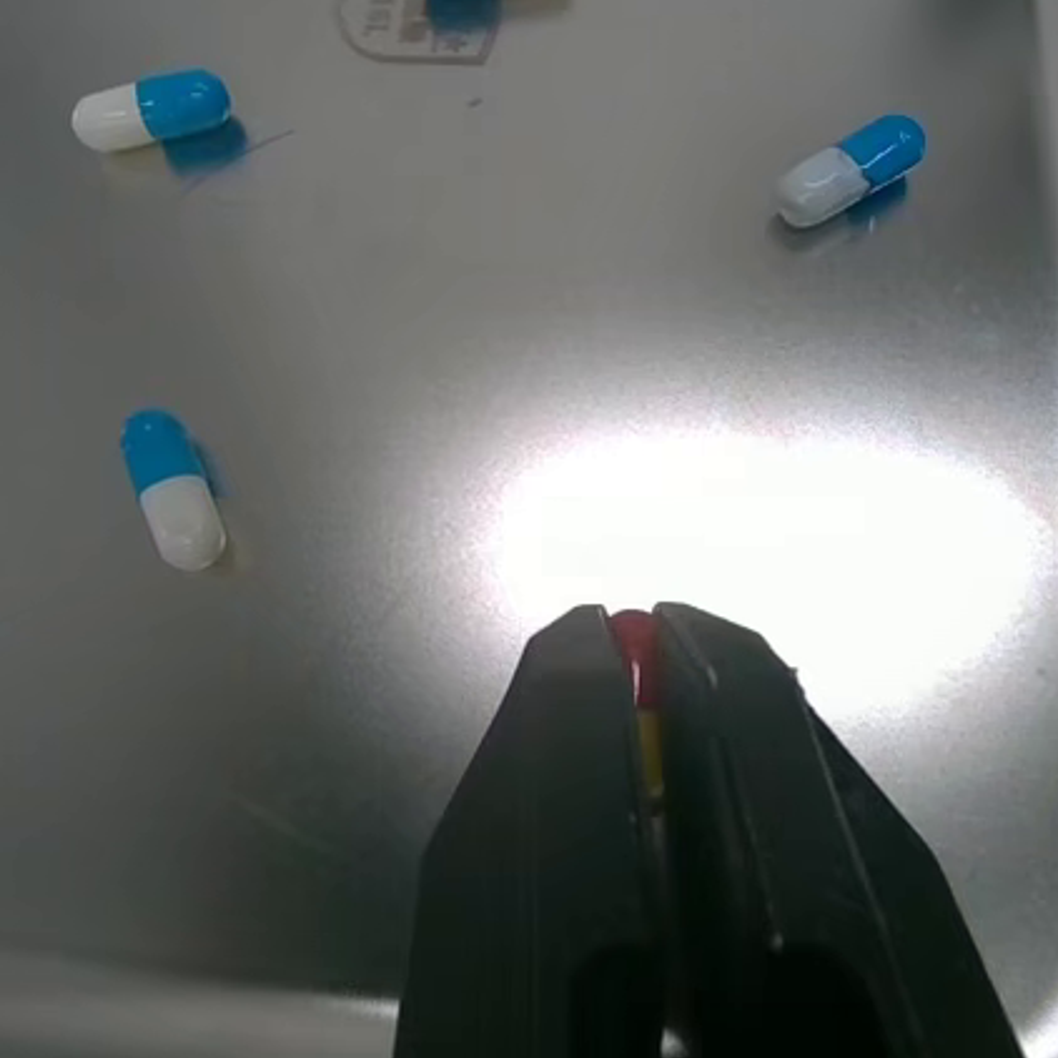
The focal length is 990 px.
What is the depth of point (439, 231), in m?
0.124
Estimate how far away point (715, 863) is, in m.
0.067
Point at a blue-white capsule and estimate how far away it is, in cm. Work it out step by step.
Location: (159, 455)
Endpoints: (147, 412), (199, 569)
Size in pixels = sqrt((199 - 147)^2 + (569 - 412)^2) = 165 px
Actual size: about 1.9 cm
Distance = focal length * actual size / size in pixels = 990 * 1.9 / 165 = 11.4 cm
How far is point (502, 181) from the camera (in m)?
0.126
